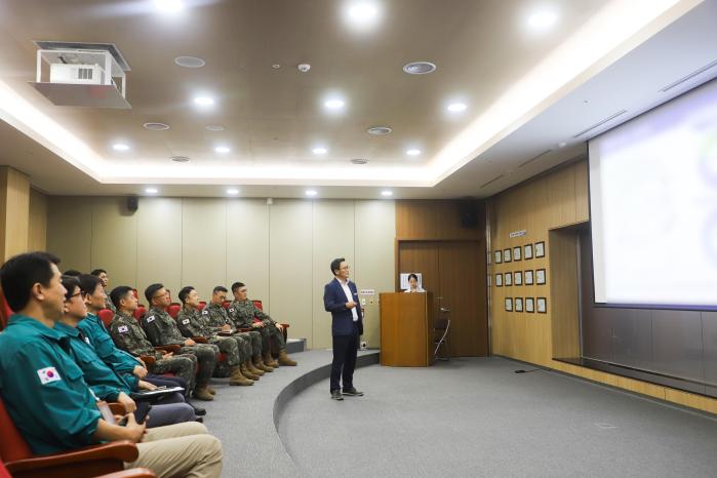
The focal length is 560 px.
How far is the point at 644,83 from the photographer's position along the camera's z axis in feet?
15.7

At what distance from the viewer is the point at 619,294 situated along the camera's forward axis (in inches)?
227

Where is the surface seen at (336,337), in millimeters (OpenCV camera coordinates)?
(-230, 1057, 5977)

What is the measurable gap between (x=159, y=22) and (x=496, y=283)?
300 inches

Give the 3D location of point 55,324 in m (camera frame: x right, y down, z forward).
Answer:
(-1.54, 0.44, 2.85)

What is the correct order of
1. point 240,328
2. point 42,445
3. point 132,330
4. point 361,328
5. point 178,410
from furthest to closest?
1. point 240,328
2. point 361,328
3. point 132,330
4. point 178,410
5. point 42,445

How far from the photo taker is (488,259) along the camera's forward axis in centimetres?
1052

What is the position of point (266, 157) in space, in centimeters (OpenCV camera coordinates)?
(-143, -127, 870)

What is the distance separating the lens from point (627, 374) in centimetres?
634

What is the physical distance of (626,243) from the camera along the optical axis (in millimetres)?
5648

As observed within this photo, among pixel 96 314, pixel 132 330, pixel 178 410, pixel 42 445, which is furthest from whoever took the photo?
pixel 132 330

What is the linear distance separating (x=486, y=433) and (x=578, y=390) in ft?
8.21

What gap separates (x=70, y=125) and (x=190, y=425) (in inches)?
223

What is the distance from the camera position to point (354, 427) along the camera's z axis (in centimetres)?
482

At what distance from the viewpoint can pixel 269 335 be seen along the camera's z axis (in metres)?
7.50

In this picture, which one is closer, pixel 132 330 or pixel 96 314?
pixel 96 314

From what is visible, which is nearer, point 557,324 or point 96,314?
point 96,314

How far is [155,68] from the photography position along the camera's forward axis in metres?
5.15

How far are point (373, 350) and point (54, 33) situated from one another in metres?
7.17

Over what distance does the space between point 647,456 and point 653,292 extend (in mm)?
1852

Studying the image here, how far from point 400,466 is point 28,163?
641 centimetres

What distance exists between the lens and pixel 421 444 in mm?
4270

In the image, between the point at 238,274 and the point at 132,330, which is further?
the point at 238,274
